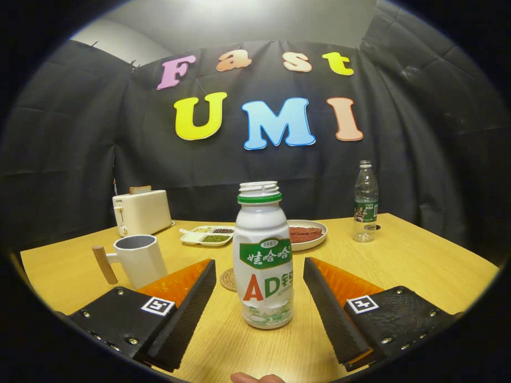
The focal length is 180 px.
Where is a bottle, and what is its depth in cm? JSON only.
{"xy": [263, 255], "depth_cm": 14.0}
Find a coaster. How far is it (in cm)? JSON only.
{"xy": [229, 280], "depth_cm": 27.9}
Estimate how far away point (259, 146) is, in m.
0.802
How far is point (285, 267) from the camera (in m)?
0.149
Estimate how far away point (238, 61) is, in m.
0.791
